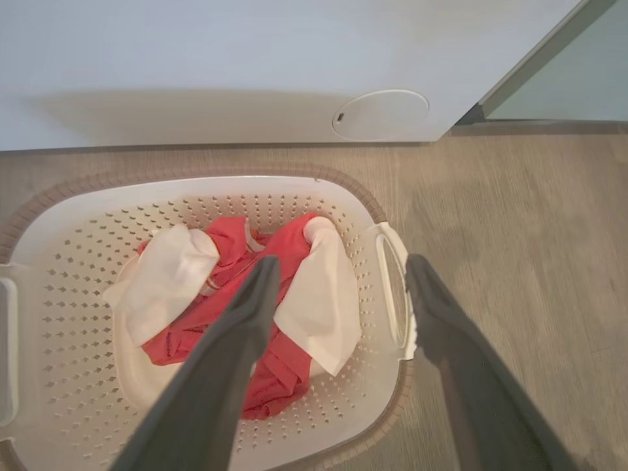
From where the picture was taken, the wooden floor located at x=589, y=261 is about 19 inches away.
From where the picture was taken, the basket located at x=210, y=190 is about 12 inches away.
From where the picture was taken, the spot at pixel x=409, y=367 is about 10 inches away.
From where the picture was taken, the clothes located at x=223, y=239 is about 12 inches away.
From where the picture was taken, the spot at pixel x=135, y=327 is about 12 inches away.
